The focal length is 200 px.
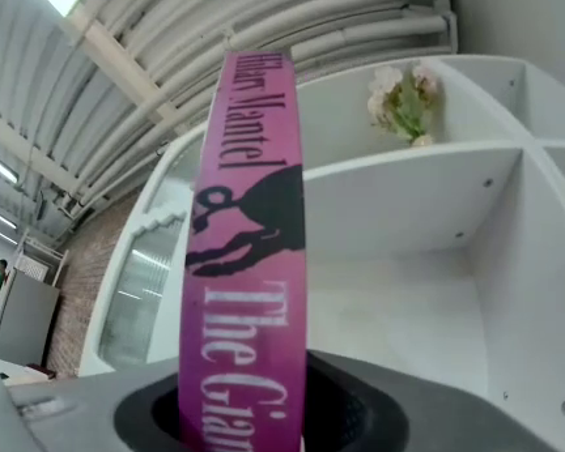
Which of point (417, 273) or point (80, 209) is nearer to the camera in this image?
point (417, 273)

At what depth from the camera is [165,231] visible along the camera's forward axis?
310 millimetres

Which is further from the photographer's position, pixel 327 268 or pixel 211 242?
pixel 327 268

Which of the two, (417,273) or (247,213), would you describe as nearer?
(247,213)

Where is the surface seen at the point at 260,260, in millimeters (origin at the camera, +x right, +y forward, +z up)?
(-7, 62, -11)

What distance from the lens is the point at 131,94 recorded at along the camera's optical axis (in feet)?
3.60

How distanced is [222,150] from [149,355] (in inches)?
9.33

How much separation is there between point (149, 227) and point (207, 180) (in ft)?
1.16

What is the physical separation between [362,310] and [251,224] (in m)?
0.36

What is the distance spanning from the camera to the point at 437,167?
220 mm

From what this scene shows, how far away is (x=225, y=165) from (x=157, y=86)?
1.88 m

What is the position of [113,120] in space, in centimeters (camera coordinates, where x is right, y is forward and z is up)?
(-163.1, 145.7, 109.9)

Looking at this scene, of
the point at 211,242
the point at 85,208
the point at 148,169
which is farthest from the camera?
the point at 85,208

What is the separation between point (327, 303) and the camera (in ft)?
1.25

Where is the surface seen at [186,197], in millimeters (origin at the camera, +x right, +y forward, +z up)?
(-170, 327, 53)

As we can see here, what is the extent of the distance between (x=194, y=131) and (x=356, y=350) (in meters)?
0.69

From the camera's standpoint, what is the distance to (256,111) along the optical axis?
8.6 centimetres

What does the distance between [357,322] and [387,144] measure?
479 millimetres

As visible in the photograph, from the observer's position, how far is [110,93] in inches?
48.78

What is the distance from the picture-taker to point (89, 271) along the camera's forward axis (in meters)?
1.23

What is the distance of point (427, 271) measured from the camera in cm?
33.8

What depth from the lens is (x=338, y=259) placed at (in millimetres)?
408

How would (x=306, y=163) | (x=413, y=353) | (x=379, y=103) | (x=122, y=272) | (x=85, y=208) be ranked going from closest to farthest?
(x=413, y=353) → (x=122, y=272) → (x=379, y=103) → (x=306, y=163) → (x=85, y=208)
